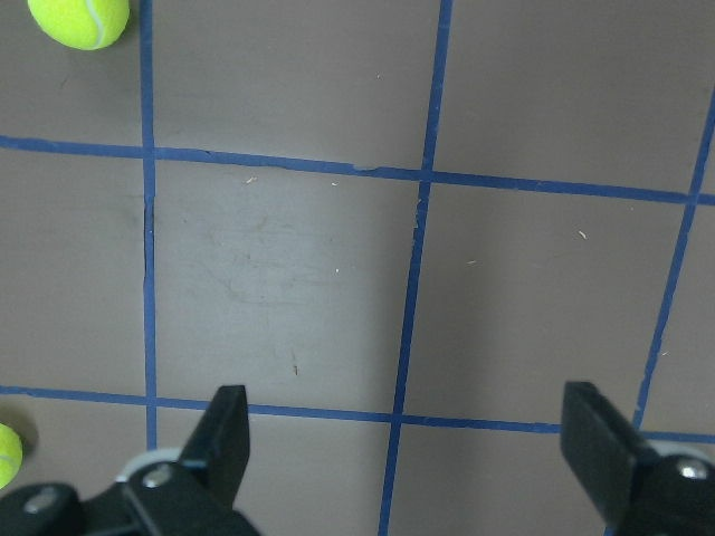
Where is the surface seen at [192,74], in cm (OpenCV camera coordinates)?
(-14.2, -15.7, 42.6)

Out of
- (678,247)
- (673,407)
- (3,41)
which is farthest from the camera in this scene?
(673,407)

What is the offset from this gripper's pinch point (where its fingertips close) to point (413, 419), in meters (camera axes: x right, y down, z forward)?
(0.035, 0.111, 0.353)

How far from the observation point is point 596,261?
474 mm

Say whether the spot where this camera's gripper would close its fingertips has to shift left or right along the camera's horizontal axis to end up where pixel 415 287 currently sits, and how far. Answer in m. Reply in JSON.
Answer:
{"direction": "right", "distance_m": 0.033}

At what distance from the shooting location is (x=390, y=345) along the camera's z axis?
0.49 meters

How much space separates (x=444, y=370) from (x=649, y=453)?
39.8 centimetres

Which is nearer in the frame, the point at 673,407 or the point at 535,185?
the point at 535,185

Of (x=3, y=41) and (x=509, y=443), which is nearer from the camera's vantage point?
(x=3, y=41)

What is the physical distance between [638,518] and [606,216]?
1.415 feet

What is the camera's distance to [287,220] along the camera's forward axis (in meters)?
0.46

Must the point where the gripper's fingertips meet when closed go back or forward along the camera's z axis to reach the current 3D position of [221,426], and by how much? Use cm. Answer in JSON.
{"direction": "back", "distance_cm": 3.8}

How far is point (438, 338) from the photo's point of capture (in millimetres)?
491

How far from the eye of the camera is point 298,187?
45.1cm

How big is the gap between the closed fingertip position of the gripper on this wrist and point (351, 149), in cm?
31.7

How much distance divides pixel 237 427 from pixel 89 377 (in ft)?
1.42

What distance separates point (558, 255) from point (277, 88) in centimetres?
28.4

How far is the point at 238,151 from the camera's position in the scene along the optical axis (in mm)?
443

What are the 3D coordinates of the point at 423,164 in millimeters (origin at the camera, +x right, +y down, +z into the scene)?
(49, -87, 448)

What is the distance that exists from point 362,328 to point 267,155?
0.581 feet

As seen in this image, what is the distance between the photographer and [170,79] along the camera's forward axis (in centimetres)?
42.7

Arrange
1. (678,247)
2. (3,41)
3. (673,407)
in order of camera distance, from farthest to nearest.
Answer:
1. (673,407)
2. (678,247)
3. (3,41)

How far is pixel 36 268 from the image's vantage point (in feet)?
1.53

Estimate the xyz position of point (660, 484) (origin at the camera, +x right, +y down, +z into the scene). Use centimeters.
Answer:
(5.2, 3.8, 9.2)

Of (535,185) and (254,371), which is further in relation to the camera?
(254,371)

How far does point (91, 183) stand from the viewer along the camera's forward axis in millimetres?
447

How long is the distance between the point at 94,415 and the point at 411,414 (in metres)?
0.31
